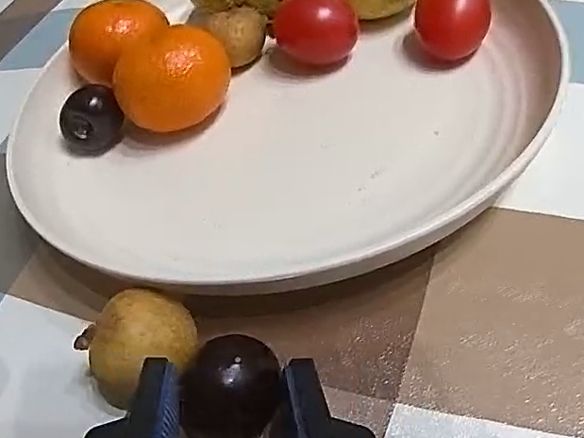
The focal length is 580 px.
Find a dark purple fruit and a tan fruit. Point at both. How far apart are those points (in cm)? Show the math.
Dark purple fruit: at (233, 383), depth: about 12.5 cm
Tan fruit: at (143, 324), depth: about 13.7 cm
Gap across the image: about 2.4 cm
Depth gap = 13.7 - 12.5 = 1.2 cm
Total distance = sqrt(gap across the image^2 + depth gap^2) = sqrt(2.4^2 + 1.2^2) = 2.7 cm
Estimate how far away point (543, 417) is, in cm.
11.6
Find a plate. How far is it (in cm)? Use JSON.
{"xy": [317, 178], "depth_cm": 18.4}
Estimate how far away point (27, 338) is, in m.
0.18
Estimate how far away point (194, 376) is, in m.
0.13
